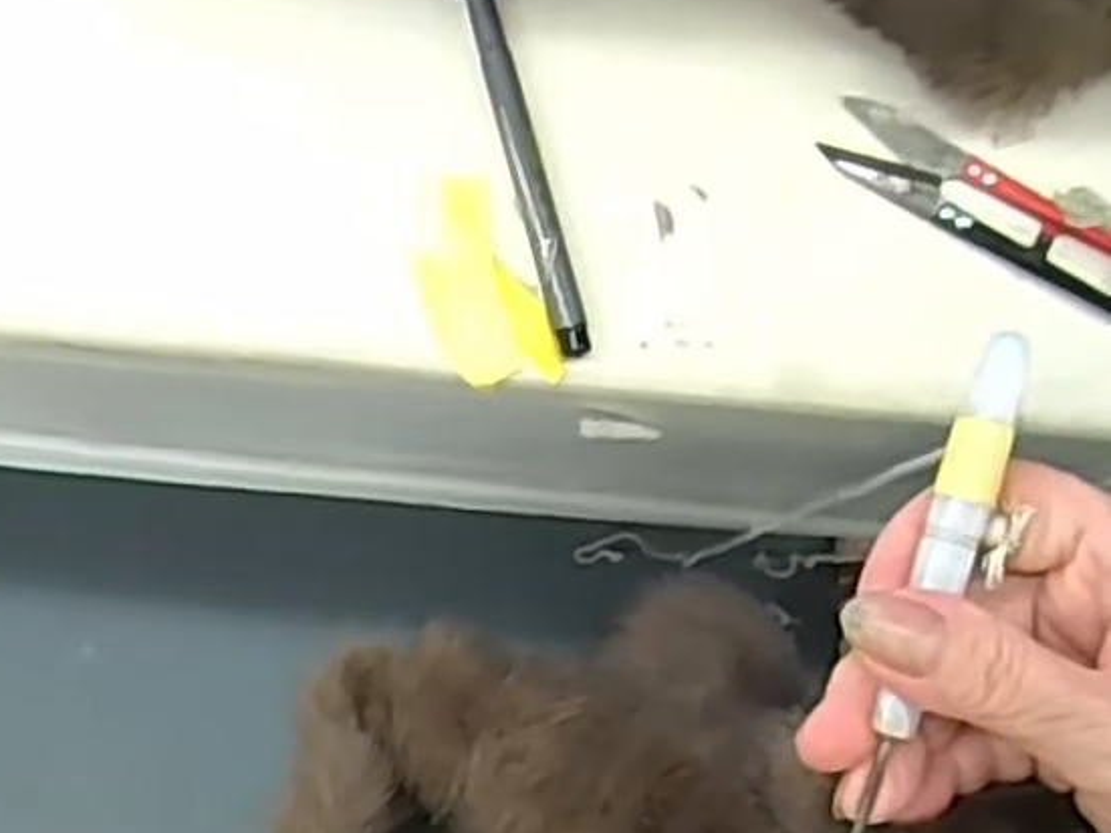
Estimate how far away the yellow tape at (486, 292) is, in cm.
41.4
